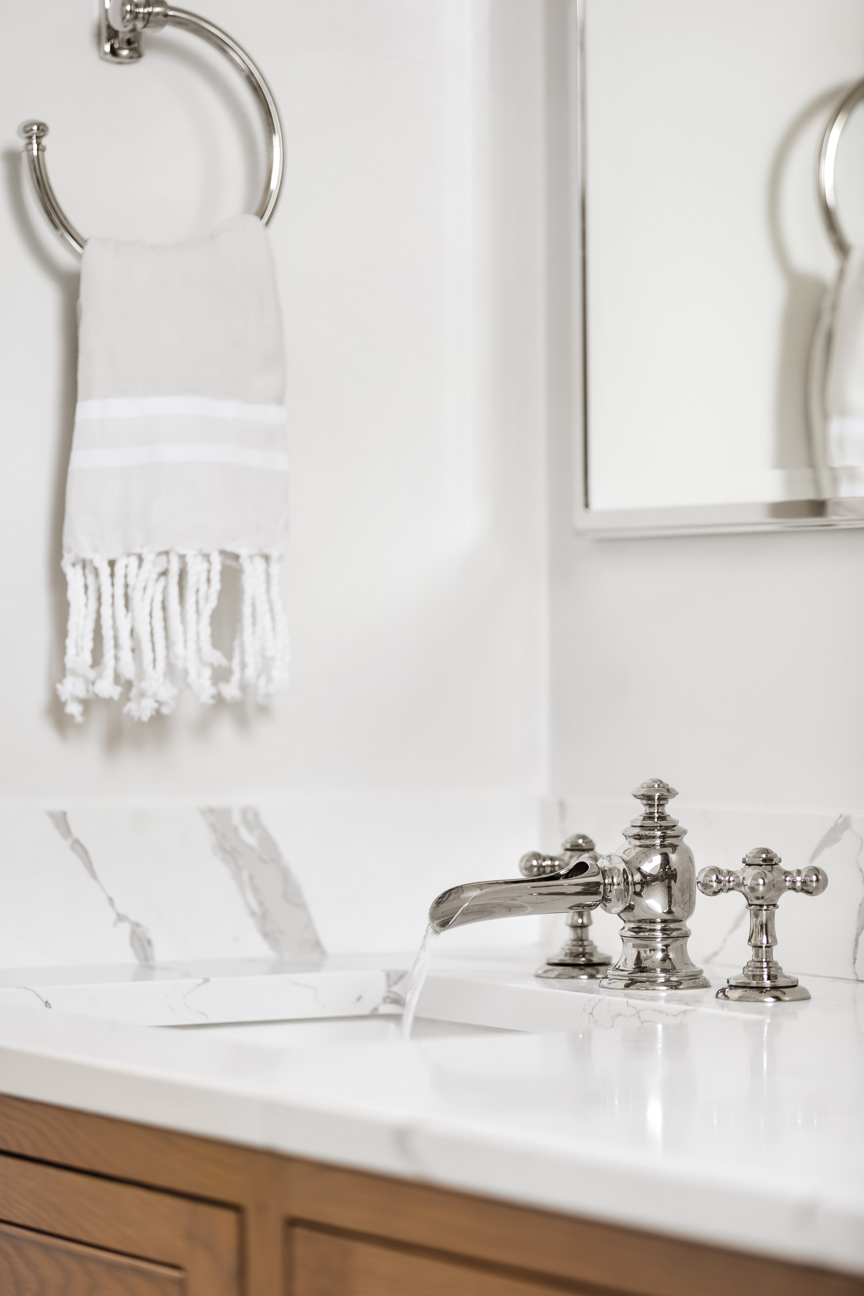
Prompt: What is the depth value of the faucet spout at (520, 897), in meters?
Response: ~1.486 meters.

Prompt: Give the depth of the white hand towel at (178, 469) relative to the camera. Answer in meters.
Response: ~1.610 meters.

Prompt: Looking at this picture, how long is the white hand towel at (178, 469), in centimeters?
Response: ~34.3 centimeters.

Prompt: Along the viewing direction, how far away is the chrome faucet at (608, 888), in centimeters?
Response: ~151.2 centimeters.

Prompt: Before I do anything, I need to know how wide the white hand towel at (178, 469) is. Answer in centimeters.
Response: ~16.0 centimeters.

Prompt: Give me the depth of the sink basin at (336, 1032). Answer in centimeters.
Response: ~159.2 centimeters.

